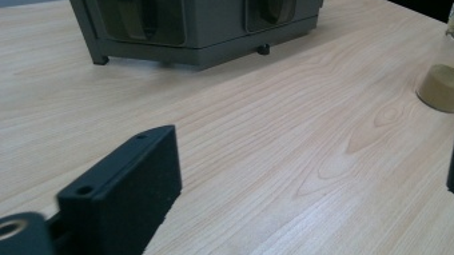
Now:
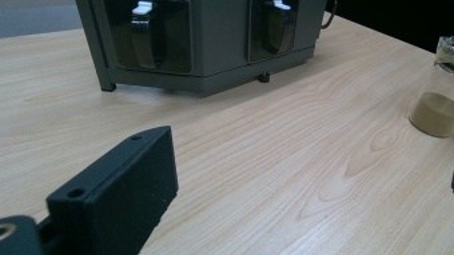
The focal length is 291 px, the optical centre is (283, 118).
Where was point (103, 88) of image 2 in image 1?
[95, 62]
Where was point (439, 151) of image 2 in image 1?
[447, 127]
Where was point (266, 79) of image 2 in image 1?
[266, 51]
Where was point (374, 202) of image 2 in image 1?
[375, 180]
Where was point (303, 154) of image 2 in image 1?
[303, 129]
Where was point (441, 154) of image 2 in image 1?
[448, 130]
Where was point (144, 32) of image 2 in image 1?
[131, 0]
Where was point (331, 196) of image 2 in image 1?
[331, 174]
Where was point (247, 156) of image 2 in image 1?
[244, 132]
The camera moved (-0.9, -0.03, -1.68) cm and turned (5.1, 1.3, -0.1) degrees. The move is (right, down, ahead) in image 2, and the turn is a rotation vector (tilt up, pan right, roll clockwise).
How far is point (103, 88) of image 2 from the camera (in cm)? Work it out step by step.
Same point in image 1: (95, 62)
Lens distortion: small
Corrected for the turn = (95, 62) rotated by (-5.1, -1.3, 0.1) degrees = (88, 88)
Disparity in x = 88 - 103 = -15 px
Pixels from centre = 88 - 283 = -195 px
Depth = (focal length * move right - pixels from centre * move ahead) / disparity = (291 * (-0.9) - (-195) * (-1.68)) / (-15) = (-261.9 - 327.6) / (-15) = -589.5 / (-15) = 39.3 cm
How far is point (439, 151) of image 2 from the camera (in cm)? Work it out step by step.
Same point in image 1: (447, 127)
Lens distortion: small
Corrected for the turn = (447, 127) rotated by (-5.1, -1.3, 0.1) degrees = (439, 153)
Disparity in y = 153 - 151 = 2 px, too small to triangulate
Depth: about 39.0 cm
